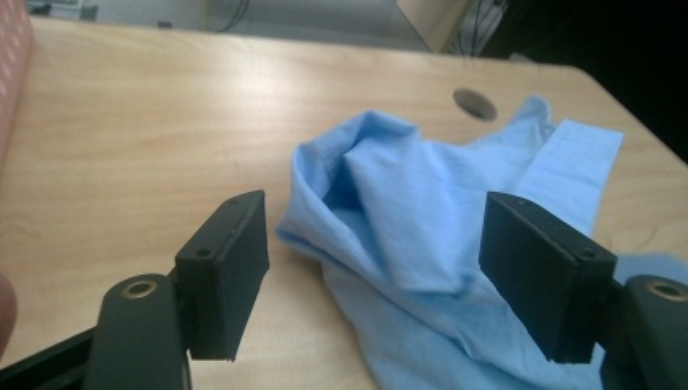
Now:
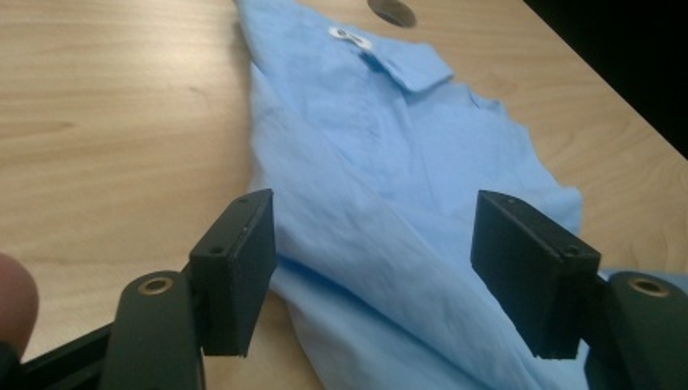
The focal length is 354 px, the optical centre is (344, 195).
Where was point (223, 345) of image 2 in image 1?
on the gripper
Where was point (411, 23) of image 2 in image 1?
[492, 115]
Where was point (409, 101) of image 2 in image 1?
hidden
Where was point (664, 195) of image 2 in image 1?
out of view
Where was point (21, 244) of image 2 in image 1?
hidden
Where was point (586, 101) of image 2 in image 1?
[670, 193]
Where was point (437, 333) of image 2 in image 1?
out of view
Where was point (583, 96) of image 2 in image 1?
[667, 188]
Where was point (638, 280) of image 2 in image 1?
on the gripper
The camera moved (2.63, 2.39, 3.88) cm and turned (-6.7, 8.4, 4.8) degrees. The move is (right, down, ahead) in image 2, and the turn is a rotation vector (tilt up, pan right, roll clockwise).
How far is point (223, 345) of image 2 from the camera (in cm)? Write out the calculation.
Same point in image 1: it moves with the camera, so can't triangulate
Depth ≈ 6.8 cm
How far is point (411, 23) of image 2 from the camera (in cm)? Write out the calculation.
Same point in image 1: (492, 115)
Lens distortion: small
Without the rotation = (492, 115) rotated by (6.7, -8.4, -4.8) degrees = (429, 65)
Disparity in y = 65 − 23 = 42 px
Pixels from centre = 65 − 195 = -130 px
Depth = (focal length × move down − pixels from centre × move ahead) / disparity = (354 × 2.39 − (-130) × 3.88) / 42 = (846.06 − (-504.4)) / 42 = 1350.46 / 42 = 32.2 cm
